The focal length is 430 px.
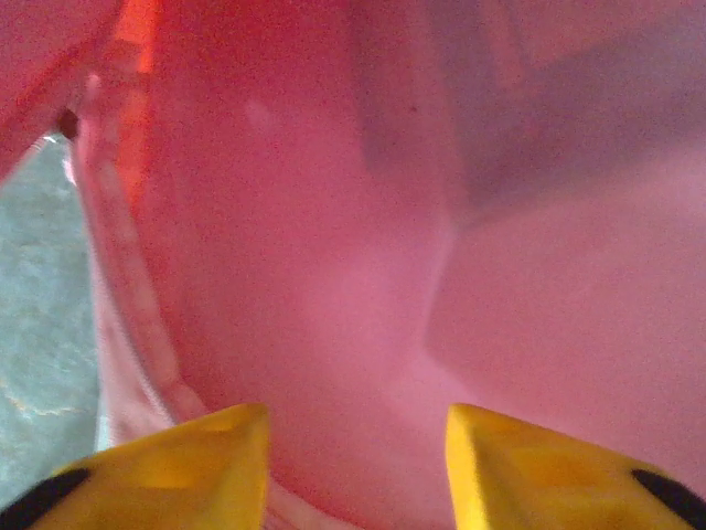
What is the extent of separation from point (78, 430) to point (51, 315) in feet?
0.318

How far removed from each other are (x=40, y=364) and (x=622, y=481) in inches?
15.53

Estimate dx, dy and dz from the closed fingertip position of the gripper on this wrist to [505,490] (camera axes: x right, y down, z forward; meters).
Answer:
(0.020, -0.003, -0.034)

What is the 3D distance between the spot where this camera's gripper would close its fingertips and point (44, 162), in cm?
41.9

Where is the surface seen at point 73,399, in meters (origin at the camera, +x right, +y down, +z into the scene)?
(-0.201, 0.098, 0.303)

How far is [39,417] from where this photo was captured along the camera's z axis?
32.0cm

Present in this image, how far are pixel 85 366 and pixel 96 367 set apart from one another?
0.046 feet

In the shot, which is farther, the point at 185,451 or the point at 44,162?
the point at 44,162

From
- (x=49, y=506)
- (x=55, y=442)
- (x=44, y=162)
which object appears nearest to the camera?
(x=49, y=506)

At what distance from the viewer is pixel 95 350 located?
0.299 m

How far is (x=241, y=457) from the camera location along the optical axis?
70 mm

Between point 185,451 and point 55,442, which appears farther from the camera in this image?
point 55,442

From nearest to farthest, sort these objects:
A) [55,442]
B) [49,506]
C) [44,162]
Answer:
[49,506] < [55,442] < [44,162]

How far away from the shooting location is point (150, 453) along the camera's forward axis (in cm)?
7.0

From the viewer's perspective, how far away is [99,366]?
0.954 ft

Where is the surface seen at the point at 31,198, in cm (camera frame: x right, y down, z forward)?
(-29.2, -5.7, 38.2)

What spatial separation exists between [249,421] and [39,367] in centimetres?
34.2

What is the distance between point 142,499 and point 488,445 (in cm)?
5.3

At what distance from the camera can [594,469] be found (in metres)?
0.065

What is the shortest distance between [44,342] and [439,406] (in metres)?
0.348

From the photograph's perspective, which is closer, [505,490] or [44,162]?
[505,490]

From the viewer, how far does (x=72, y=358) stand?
0.311 meters

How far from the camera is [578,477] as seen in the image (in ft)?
0.215

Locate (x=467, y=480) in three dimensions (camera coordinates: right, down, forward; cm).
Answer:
(2.0, 3.9, 7.6)

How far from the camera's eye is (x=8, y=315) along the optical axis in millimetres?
368

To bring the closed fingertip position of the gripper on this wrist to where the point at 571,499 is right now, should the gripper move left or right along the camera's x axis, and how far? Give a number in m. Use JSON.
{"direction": "right", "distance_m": 0.029}

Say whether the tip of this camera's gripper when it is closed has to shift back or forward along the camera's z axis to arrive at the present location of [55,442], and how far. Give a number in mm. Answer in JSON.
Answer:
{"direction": "forward", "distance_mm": 212}
